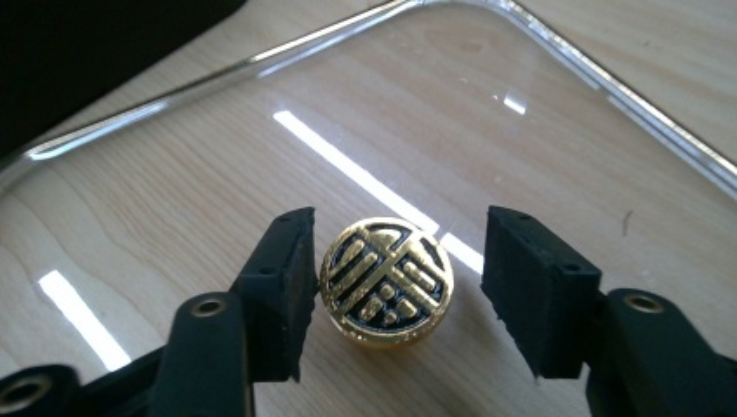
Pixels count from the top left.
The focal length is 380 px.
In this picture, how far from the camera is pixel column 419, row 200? Pixel column 419, row 200 appears at a camera distance of 13.6cm.
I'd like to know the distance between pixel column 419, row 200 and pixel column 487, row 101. The distance from pixel column 419, row 200 to pixel column 487, row 101 is 5.6cm.
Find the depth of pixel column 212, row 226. From the lens, pixel column 212, row 226 is about 13.6cm away.
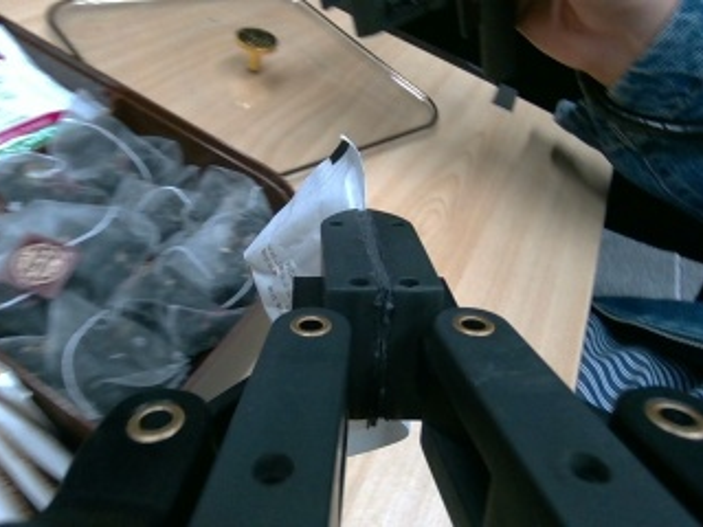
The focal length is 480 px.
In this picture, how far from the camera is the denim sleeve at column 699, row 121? The denim sleeve at column 699, row 121 appears at a camera distance of 31.6cm.
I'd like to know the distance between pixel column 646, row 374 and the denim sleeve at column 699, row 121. The distance from pixel column 646, row 374 to the denim sleeve at column 699, row 121 is 16.8cm.
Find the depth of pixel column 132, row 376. From the lens, pixel column 132, row 376 is about 14.7cm away.
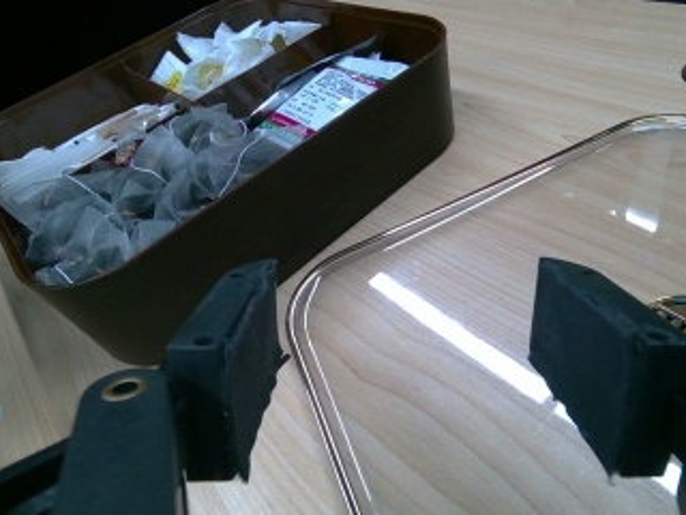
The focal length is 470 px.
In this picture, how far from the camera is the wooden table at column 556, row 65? The wooden table at column 556, row 65 appears at a camera distance of 32.4cm.
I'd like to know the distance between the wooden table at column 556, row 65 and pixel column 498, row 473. The distance from the wooden table at column 556, row 65 to pixel column 498, row 473 is 28.6cm.
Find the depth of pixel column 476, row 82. From the lens, pixel column 476, row 82 is about 33.4cm away.
